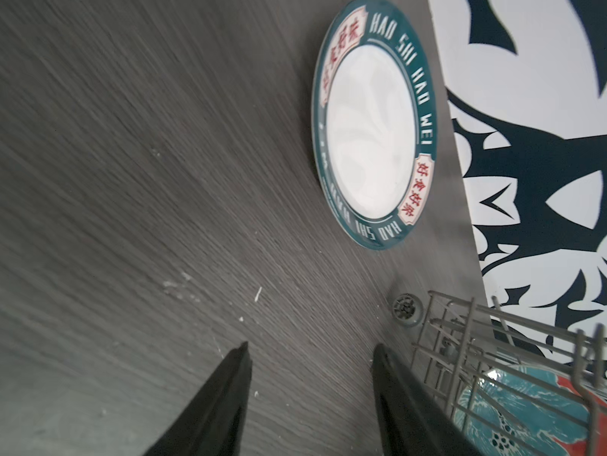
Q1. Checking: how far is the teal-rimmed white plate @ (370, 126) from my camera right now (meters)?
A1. 0.234 m.

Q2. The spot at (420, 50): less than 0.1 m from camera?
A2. No.

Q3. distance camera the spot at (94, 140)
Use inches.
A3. 4.3 in.

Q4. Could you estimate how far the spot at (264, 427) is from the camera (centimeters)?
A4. 19.2 cm.

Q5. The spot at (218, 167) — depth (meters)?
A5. 0.149 m.

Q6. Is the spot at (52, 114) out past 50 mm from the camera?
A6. Yes.

